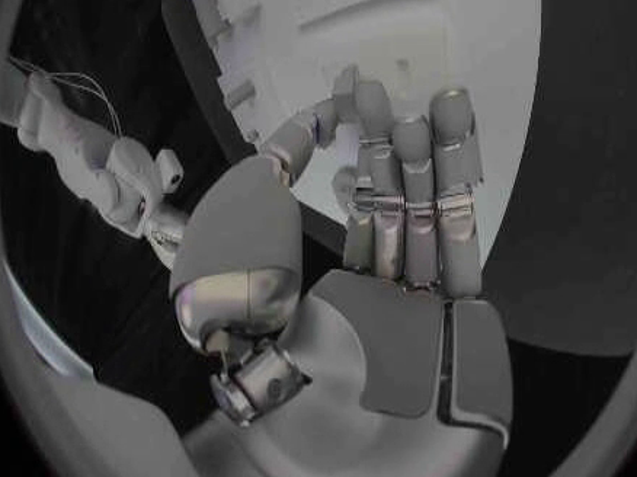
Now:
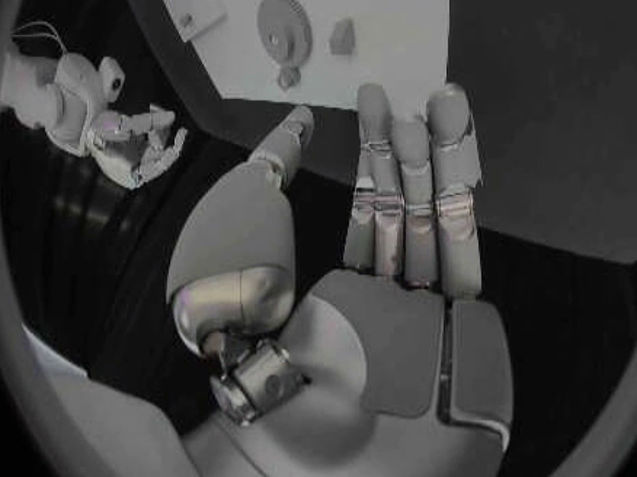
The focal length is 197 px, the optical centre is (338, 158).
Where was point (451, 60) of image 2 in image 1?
[491, 251]
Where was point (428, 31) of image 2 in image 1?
[478, 237]
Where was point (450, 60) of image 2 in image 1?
[490, 250]
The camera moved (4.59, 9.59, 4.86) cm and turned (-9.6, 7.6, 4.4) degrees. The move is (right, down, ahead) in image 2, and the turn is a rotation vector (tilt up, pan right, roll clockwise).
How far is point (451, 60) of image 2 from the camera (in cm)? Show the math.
Same point in image 1: (491, 251)
Lens distortion: too large to triangulate
Estimated depth ~ 13.0 cm
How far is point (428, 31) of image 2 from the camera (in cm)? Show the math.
Same point in image 1: (478, 237)
Lens distortion: too large to triangulate
Estimated depth ~ 12.2 cm
